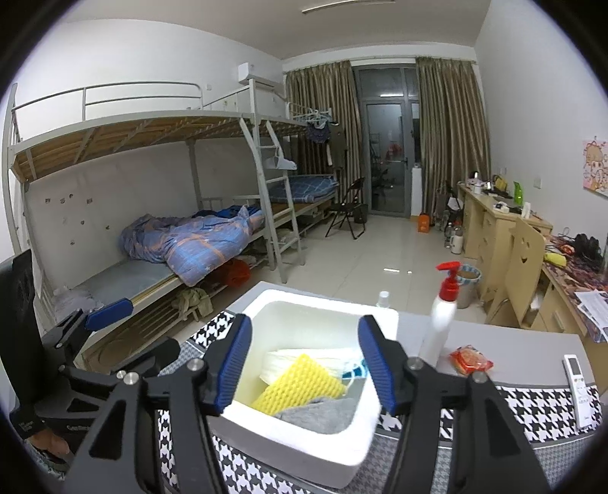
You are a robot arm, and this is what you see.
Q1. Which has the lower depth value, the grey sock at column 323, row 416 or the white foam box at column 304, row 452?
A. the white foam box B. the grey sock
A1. A

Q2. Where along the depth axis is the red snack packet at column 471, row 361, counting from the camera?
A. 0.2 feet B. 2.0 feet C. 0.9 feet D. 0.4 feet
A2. C

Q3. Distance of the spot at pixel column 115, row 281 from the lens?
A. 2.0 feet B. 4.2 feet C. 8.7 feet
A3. B

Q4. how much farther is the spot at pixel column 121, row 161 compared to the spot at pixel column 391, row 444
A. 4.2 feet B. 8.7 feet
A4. A

